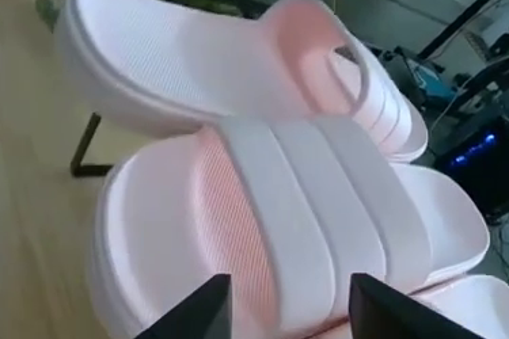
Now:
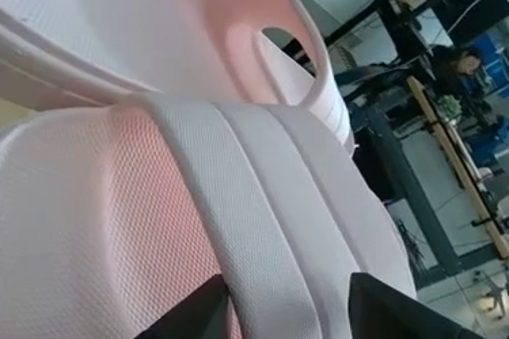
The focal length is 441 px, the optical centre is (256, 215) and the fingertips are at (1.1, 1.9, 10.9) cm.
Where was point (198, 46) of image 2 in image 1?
[274, 75]
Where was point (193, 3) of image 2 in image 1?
[270, 43]
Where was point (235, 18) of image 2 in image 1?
[310, 45]
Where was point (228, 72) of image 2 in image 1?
[304, 94]
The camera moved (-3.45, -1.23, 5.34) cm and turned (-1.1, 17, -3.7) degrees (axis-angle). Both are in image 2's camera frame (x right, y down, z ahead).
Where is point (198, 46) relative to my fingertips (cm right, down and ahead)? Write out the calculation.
Match in image 1: (274, 75)
Lens distortion: small
Corrected for the turn = (274, 75) rotated by (1.1, -17, 3.7) degrees = (150, 58)
Shift in x = 150 - 198 = -48 px
Pixels from centre = 150 - 256 = -106 px
Depth = (focal length * move right - pixels from centre * move ahead) / shift = (441 * (-3.45) - (-106) * 5.34) / (-48) = (-1521.45 - (-566.04)) / (-48) = -955.41 / (-48) = 19.9 cm
Right of the camera = (x - centre x) * depth / focal length = (198 - 256) * 19.9 / 441 = -2.6 cm
Down from the camera = (y - centre y) * depth / focal length = (46 - 215) * 19.9 / 441 = -7.6 cm
Offset = (right, down, depth) - fingertips = (-2.6, -7.6, 19.9) - (1.1, 1.9, 10.9) = (-3.7, -9.5, 9.0) cm
Would closing now pinch that exact spot? no
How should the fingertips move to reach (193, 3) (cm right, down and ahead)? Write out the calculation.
Match in image 1: (270, 43)
Lens distortion: small
Corrected for the turn = (270, 43) rotated by (1.1, -17, 3.7) degrees = (148, 24)
Shift in x = 148 - 193 = -45 px
Pixels from centre = 148 - 256 = -108 px
Depth = (focal length * move right - pixels from centre * move ahead) / shift = (441 * (-3.45) - (-108) * 5.34) / (-45) = (-1521.45 - (-576.72)) / (-45) = -944.73 / (-45) = 21.0 cm
Right of the camera = (x - centre x) * depth / focal length = (193 - 256) * 21.0 / 441 = -3.0 cm
Down from the camera = (y - centre y) * depth / focal length = (3 - 215) * 21.0 / 441 = -10.1 cm
Offset = (right, down, depth) - fingertips = (-3.0, -10.1, 21.0) - (1.1, 1.9, 10.9) = (-4.1, -12.0, 10.1) cm
Would closing now pinch that exact spot? no
